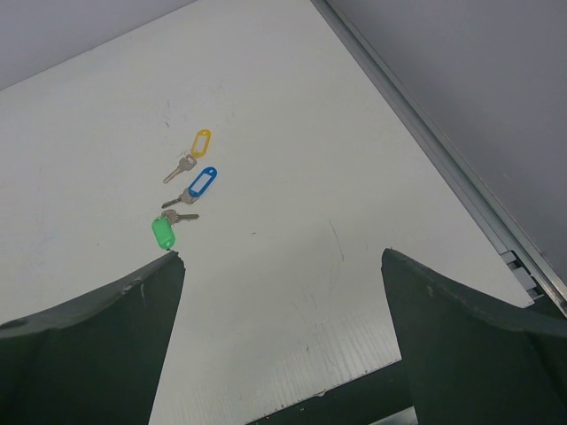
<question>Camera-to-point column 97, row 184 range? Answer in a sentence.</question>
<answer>Point column 97, row 184 is at a depth of 49.5 centimeters.</answer>
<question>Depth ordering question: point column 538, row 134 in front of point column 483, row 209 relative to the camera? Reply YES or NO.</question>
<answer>YES</answer>
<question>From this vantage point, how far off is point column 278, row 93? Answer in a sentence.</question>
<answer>The distance between the lens and point column 278, row 93 is 49.7 centimeters.</answer>
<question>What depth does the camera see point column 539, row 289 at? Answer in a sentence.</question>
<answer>Relative to the camera, point column 539, row 289 sits at a depth of 32.9 centimeters.</answer>
